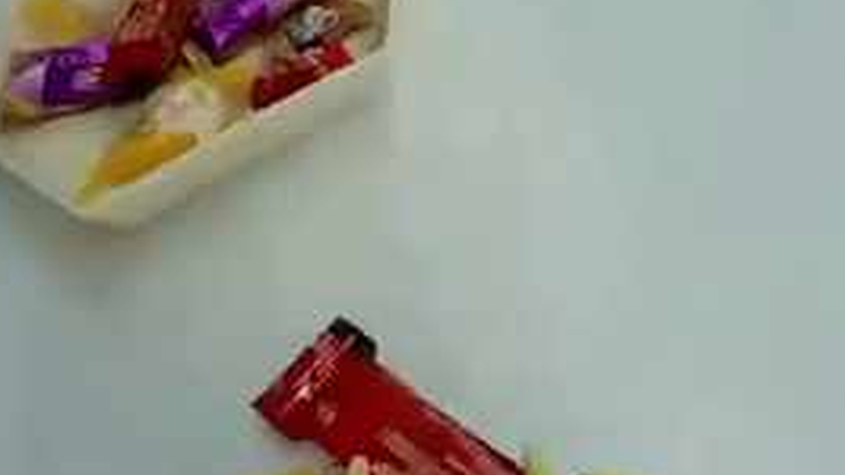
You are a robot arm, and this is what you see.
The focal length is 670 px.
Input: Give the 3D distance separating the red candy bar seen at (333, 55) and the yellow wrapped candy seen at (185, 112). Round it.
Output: 6 centimetres
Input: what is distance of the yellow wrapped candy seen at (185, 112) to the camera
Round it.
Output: 22 centimetres
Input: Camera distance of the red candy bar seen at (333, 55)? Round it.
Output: 24 centimetres
